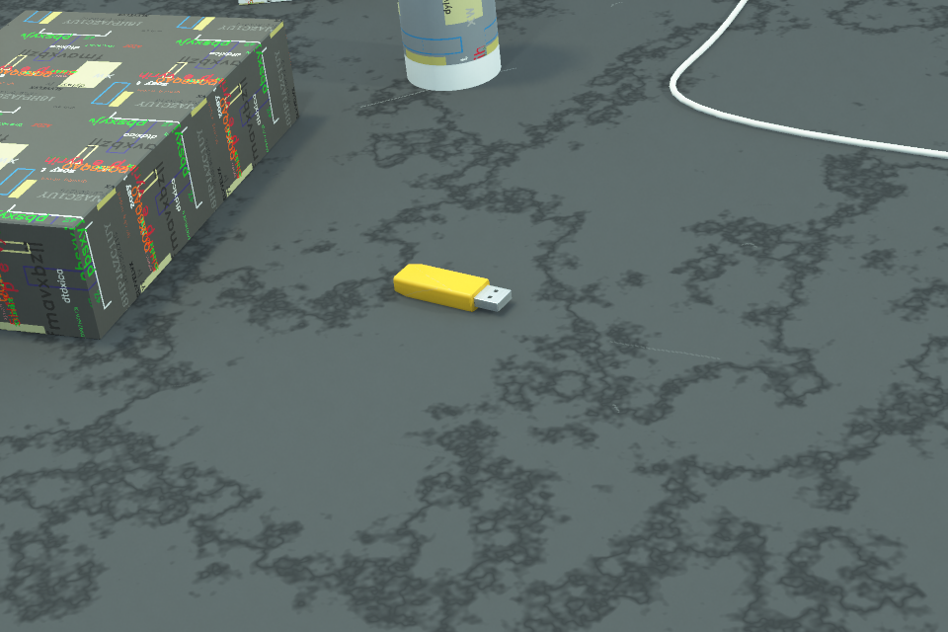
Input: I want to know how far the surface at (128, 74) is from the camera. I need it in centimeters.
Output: roughly 87.5 centimeters
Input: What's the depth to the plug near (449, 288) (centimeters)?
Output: roughly 76.2 centimeters
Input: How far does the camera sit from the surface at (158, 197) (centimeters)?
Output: roughly 80.8 centimeters
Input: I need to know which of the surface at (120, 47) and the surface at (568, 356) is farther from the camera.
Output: the surface at (120, 47)
